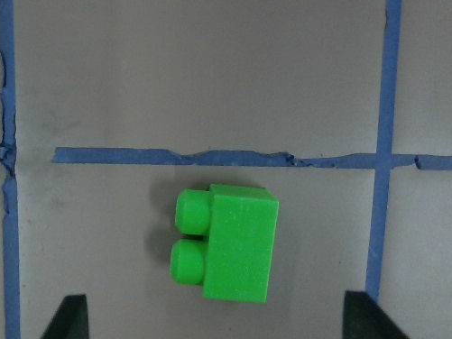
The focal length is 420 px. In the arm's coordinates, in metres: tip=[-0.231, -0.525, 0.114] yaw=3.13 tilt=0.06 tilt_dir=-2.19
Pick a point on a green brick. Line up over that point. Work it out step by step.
Green brick: at (233, 218)
Where the gripper would land: (197, 238)
Gap right in the image ≈ 0.020 m
Gap up in the image ≈ 0.013 m
Image right, in the arm's axes = (cos(yaw), sin(yaw)) = (cos(3.13), sin(3.13)) = (-1.000, 0.012)
Image up, in the arm's axes = (-sin(yaw), cos(yaw)) = (-0.012, -1.000)
Move = gap right · image right + gap up · image up = 0.020 · (-1.000, 0.012) + 0.013 · (-0.012, -1.000) = (-0.020, -0.013) m
Target = tip + move = (-0.231, -0.525) + (-0.020, -0.013) = (-0.251, -0.538) m
Distance to move = √((-0.020)² + (-0.013)²) = 0.024 m
Already lined up (within 0.02 m)? 0.024 ≥ 0.02, so no
